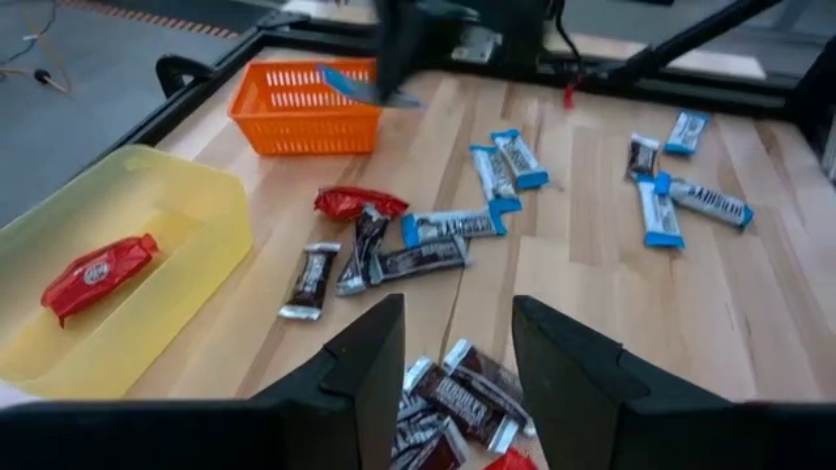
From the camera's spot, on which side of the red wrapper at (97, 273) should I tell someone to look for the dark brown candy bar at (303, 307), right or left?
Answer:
Right
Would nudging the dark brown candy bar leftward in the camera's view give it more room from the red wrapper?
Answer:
No
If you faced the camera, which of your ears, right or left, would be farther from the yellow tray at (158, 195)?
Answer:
Left
